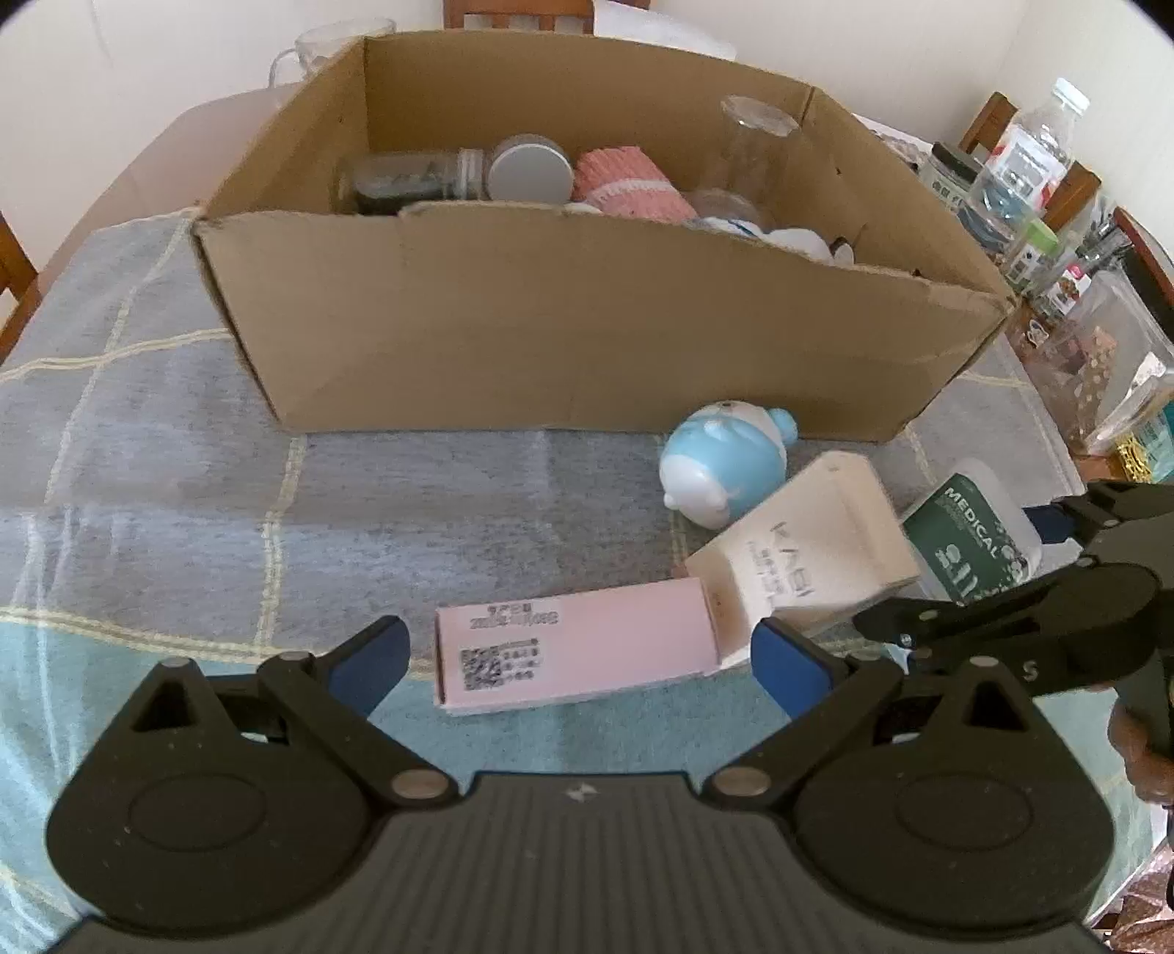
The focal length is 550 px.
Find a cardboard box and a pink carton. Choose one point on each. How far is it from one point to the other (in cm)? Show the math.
Cardboard box: pixel (442, 316), depth ~ 15.0 cm
Pink carton: pixel (523, 654), depth ~ 13.8 cm
Offset in the image plane ~ 9.6 cm
Depth offset = 15.0 - 13.8 = 1.2 cm
Distance = sqrt(offset in the image plane**2 + depth offset**2) = sqrt(9.6**2 + 1.2**2) = 9.7 cm
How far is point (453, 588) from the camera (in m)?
0.180
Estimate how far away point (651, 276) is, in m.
0.140
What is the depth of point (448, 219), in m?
0.119
